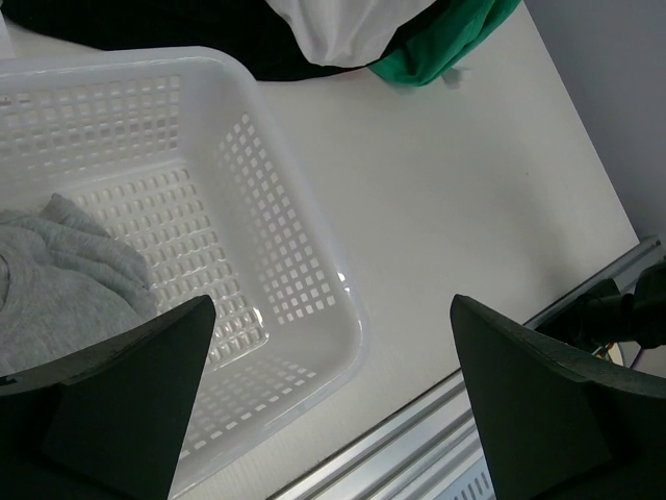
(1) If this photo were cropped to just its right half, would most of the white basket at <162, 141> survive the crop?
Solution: No.
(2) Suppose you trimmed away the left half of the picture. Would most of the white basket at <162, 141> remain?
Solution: No.
